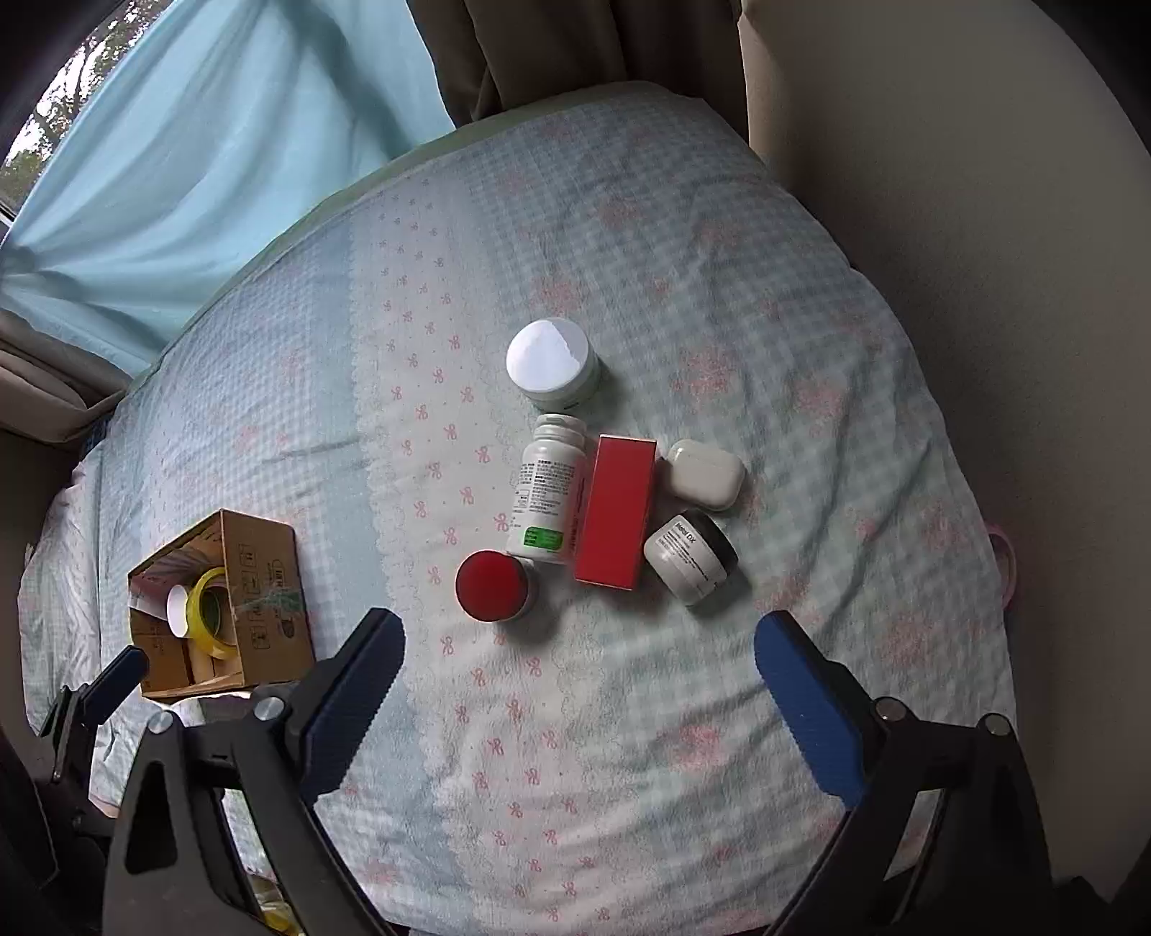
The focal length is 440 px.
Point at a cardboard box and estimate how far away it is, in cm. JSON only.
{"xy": [253, 551], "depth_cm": 34.2}
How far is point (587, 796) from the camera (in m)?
0.284
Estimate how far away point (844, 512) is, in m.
0.286
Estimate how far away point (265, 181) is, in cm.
58.3
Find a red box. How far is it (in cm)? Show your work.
Position in the image: (609, 554)
Edge pixels: (604, 585), (628, 438)
Size in pixels = √((628 − 604)² + (585 − 438)²) = 149 px
True size ≈ 10.3 cm
Distance = focal length × true size / size in pixels = 440 × 10.3 / 149 = 30.4 cm
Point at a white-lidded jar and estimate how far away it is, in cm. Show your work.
Position in the image: (553, 469)
Edge pixels: (537, 559), (563, 414)
Size in pixels = √((563 − 537)² + (559 − 414)²) = 147 px
True size ≈ 10.6 cm
Distance = focal length × true size / size in pixels = 440 × 10.6 / 147 = 31.7 cm
